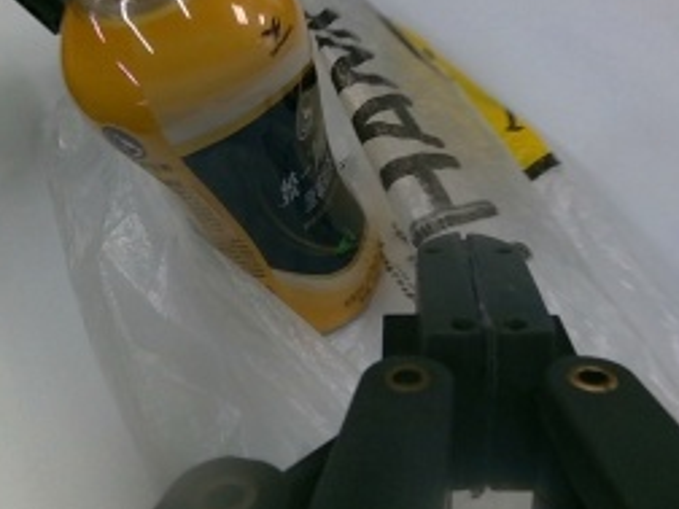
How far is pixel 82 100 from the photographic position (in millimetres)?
140

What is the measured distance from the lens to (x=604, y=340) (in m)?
0.204

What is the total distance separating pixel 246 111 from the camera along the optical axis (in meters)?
0.141

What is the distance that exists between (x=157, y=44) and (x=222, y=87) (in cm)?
1.5

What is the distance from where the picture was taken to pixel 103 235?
0.283 meters

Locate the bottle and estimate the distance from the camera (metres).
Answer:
(216,127), 0.140 metres

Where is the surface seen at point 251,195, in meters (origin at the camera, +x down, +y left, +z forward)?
(-0.016, 0.023, 0.164)

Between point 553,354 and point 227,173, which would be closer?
point 553,354

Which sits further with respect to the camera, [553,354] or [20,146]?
[20,146]

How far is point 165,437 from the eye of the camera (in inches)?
8.85

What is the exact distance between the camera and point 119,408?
0.774 ft

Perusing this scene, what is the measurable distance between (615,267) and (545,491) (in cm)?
17.1

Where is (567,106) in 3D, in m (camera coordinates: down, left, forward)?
(-0.072, -0.111, 0.272)

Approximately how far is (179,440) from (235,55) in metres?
0.148

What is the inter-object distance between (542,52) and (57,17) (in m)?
0.223

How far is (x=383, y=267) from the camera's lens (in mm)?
234

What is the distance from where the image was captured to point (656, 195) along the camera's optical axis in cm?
23.3

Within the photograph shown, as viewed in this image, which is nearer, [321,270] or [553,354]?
[553,354]
